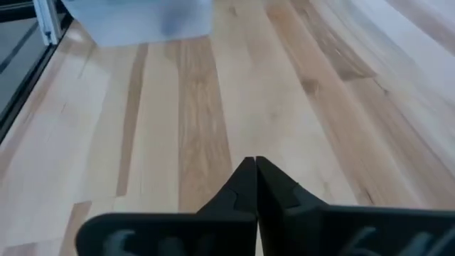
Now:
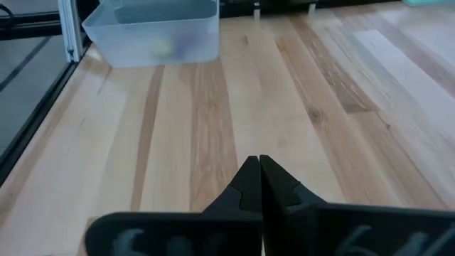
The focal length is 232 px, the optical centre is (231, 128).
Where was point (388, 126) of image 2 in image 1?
[386, 91]
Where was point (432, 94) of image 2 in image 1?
[434, 55]
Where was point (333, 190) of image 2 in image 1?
[330, 163]
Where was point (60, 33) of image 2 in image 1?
[35, 15]
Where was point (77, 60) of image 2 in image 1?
[55, 42]
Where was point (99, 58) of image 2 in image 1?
[81, 39]
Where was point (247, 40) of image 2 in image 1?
[235, 11]
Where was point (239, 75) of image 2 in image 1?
[227, 48]
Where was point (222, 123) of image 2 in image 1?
[211, 99]
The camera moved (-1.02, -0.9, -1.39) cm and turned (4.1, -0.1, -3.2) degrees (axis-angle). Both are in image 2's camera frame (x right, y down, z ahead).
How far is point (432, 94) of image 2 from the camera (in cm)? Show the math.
In image 1: (434, 55)
Lens distortion: small
Corrected for the turn = (434, 55) rotated by (-4.1, 0.1, 3.2) degrees = (434, 84)
Shift in y = 84 - 94 = -10 px
Pixels from centre = 84 - 128 = -44 px
Depth = (focal length × move down - pixels from centre × move ahead) / shift = (232 × (-0.9) - (-44) × (-1.39)) / (-10) = (-208.8 - 61.16) / (-10) = -269.96 / (-10) = 27.0 cm
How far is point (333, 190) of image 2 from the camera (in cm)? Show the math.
In image 1: (330, 163)
Lens distortion: small
Corrected for the turn = (330, 163) rotated by (-4.1, 0.1, 3.2) degrees = (329, 186)
Shift in x = 329 - 333 = -4 px, too small to triangulate
Depth by eye ≈ 20.5 cm
